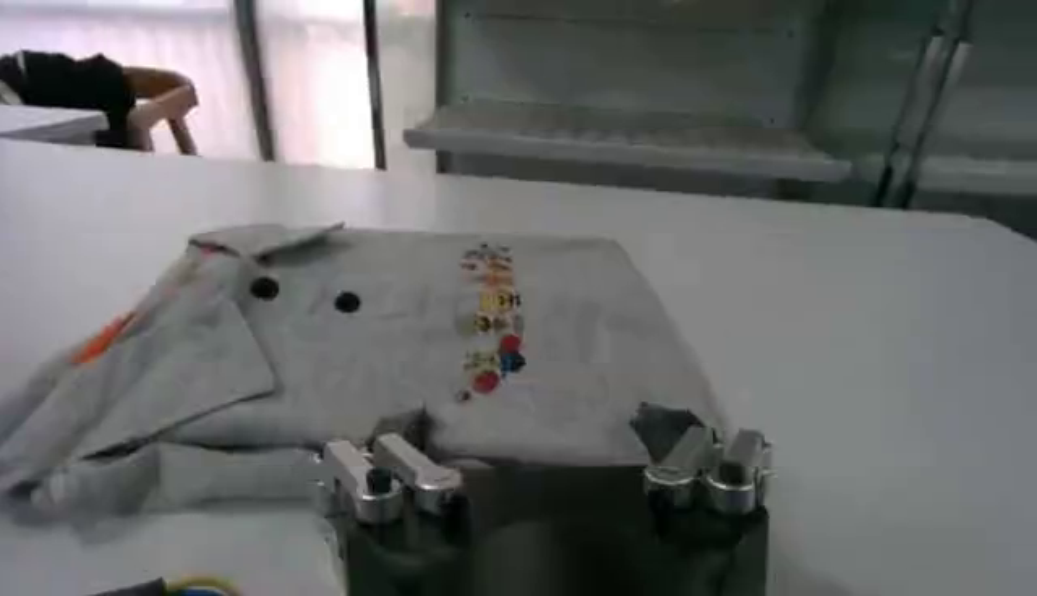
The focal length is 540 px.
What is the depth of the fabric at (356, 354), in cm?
25.7
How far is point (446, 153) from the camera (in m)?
1.483
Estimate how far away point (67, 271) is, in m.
0.351
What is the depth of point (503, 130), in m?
1.145
